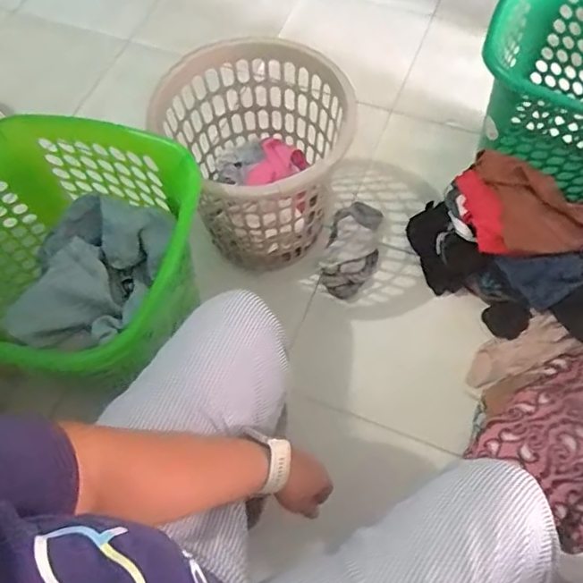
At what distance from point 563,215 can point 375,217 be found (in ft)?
1.313

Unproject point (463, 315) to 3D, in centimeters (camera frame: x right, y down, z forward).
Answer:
(36.6, 5.0, 117.5)

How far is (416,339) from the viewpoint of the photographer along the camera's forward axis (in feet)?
3.845

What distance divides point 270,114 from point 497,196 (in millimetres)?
506

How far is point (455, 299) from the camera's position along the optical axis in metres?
1.186

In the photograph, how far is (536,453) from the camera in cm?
93.0

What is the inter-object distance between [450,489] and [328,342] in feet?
2.022

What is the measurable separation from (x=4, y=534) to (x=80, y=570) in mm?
41

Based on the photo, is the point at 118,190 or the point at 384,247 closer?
the point at 118,190

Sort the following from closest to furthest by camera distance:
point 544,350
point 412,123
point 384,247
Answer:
point 544,350 < point 384,247 < point 412,123

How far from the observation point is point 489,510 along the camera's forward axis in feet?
1.783

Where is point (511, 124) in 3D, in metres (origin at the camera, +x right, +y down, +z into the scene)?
(0.417, -0.316, 1.046)

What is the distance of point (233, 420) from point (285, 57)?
2.505 ft

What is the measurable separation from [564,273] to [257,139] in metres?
0.704

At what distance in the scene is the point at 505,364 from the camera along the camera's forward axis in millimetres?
1105

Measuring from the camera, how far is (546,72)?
1.216 meters

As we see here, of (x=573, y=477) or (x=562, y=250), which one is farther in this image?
(x=562, y=250)

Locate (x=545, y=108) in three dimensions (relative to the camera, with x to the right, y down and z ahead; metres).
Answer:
(0.457, -0.329, 0.994)

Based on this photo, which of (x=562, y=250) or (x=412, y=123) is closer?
(x=562, y=250)

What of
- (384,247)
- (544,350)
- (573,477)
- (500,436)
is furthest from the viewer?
(384,247)

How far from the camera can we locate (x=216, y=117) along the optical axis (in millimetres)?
1172

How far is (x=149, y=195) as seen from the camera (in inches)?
38.14

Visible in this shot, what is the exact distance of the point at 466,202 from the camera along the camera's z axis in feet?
3.693
